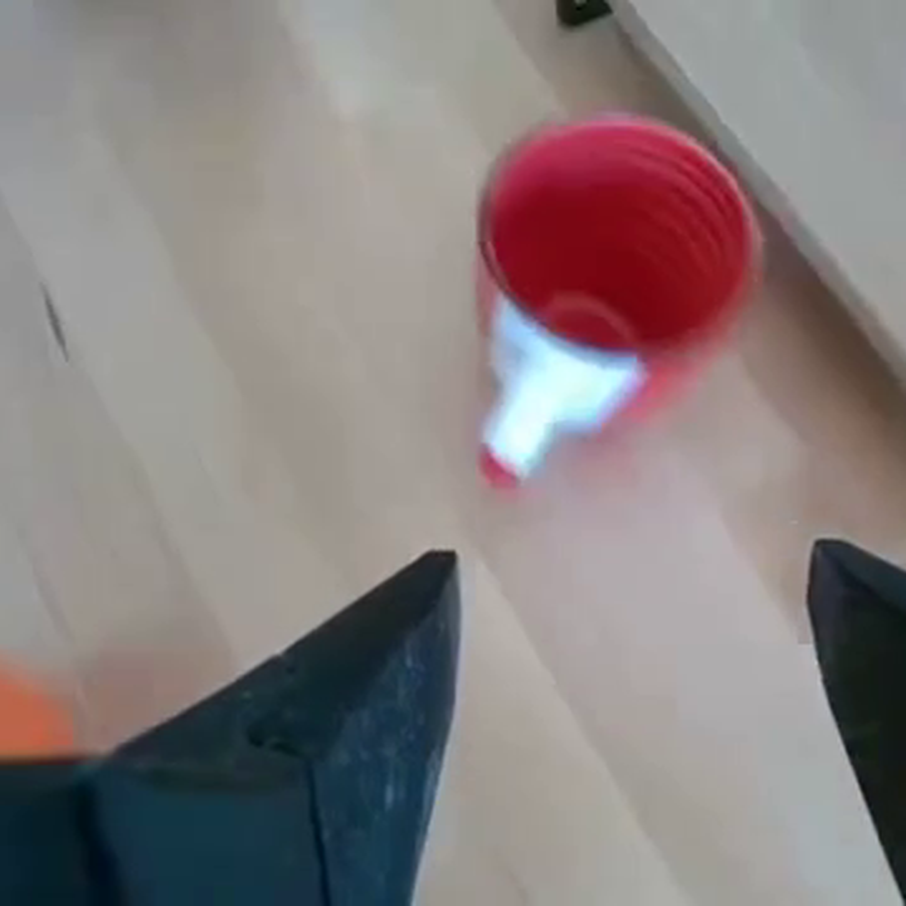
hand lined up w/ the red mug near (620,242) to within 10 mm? no
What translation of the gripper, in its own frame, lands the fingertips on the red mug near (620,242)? right: 13 mm; up: 23 mm; forward: 211 mm
